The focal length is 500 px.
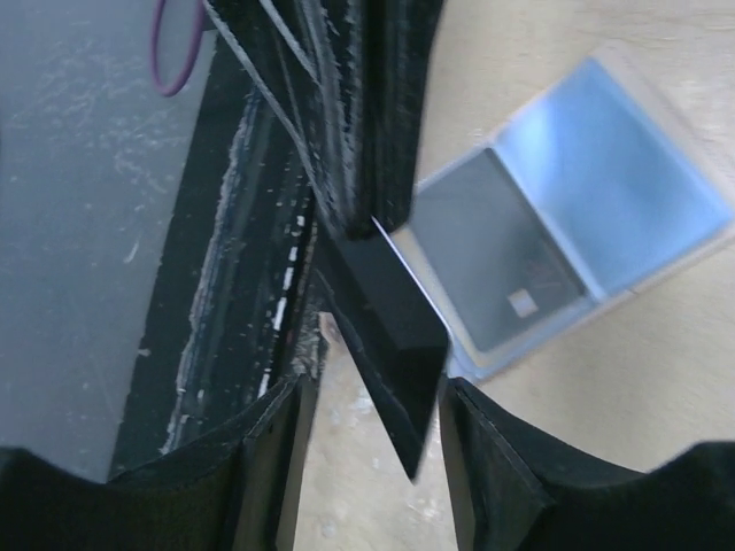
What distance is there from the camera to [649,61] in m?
0.222

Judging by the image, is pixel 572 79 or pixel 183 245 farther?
pixel 183 245

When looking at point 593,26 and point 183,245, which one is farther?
point 183,245

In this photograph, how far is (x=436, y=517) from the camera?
0.234m

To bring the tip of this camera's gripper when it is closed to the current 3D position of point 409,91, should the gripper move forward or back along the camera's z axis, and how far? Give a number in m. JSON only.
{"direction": "back", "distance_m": 0.046}

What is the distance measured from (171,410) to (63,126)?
28.4cm

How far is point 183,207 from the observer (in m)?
0.346

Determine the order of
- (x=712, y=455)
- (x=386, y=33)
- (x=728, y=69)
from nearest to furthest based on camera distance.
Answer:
(x=712, y=455) → (x=386, y=33) → (x=728, y=69)

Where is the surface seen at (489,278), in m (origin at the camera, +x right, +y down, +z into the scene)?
(0.056, 0.001, 0.226)

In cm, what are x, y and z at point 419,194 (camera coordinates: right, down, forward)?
(2.6, -4.0, 25.0)

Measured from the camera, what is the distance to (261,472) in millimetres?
78

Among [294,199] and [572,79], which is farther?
[294,199]

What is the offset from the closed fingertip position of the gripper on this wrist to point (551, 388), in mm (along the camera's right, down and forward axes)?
(80, 22, 71)

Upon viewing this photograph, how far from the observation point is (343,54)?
9.5cm

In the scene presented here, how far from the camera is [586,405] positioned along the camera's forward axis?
21.1cm

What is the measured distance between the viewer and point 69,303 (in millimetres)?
390

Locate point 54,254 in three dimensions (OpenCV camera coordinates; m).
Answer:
(-0.255, -0.017, 0.412)

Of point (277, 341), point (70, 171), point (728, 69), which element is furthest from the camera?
point (70, 171)

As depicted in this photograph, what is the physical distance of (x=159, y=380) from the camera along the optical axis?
0.328 m

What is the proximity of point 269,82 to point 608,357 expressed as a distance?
0.174 m

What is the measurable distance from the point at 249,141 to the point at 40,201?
0.233 meters

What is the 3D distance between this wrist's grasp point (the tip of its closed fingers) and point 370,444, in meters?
0.125

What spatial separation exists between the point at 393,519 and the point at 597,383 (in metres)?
0.119

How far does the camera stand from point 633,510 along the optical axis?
39mm

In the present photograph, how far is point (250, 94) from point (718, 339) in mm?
297

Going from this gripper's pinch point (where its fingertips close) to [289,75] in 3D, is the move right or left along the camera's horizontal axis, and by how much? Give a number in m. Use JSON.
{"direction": "left", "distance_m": 0.021}

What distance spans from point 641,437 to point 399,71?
18.0 cm
